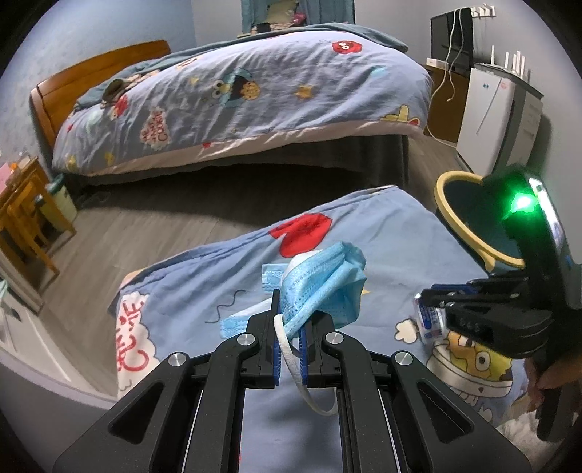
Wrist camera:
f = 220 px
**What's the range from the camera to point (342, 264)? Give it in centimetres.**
about 11.6 centimetres

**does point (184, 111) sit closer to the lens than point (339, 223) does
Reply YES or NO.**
NO

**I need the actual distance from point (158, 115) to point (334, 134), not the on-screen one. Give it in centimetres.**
about 59.1 centimetres

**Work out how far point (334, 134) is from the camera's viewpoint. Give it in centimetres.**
about 44.1 centimetres

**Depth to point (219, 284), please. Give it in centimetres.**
about 26.3 centimetres

